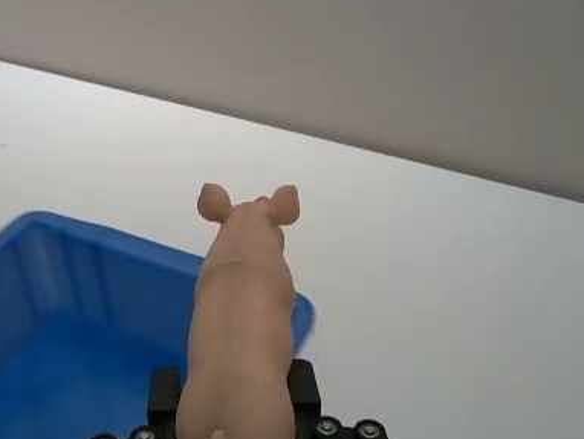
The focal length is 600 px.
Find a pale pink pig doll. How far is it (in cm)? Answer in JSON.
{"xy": [236, 419], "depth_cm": 14.5}
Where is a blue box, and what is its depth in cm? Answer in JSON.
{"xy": [25, 358], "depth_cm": 35.0}
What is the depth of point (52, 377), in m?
0.34
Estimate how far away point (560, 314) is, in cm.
37.4
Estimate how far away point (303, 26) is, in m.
0.50
